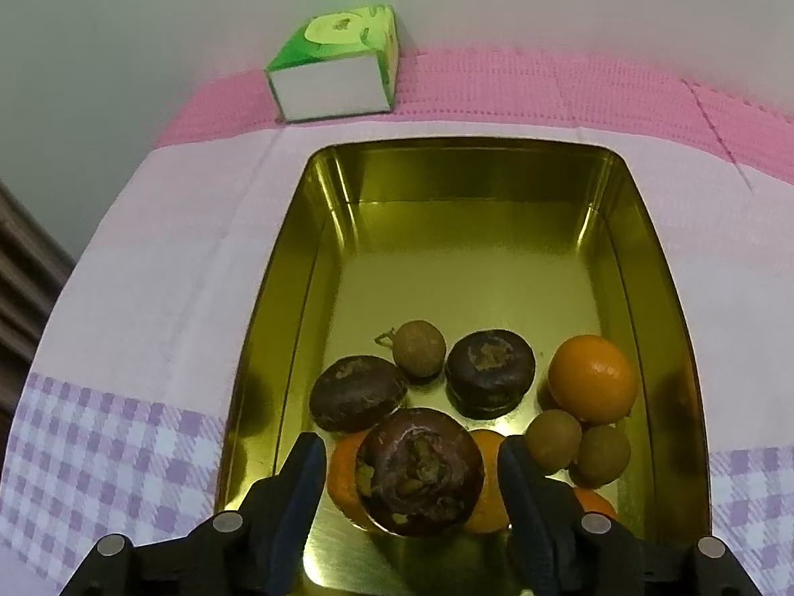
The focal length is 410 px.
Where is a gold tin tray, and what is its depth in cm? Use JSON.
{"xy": [528, 237], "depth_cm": 22.5}
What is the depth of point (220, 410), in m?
0.193
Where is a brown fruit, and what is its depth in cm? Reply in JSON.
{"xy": [420, 475], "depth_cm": 11.8}
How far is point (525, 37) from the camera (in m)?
0.327
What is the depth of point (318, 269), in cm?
22.4
